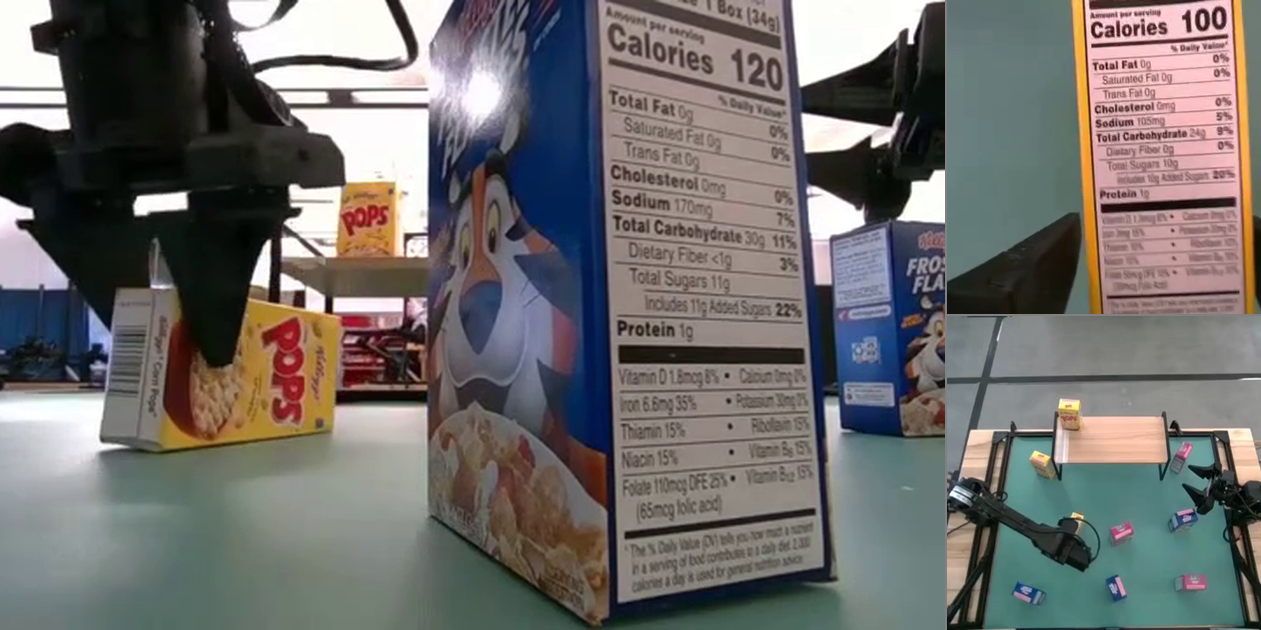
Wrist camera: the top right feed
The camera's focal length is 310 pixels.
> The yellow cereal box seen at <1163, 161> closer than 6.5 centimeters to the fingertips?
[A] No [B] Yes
B
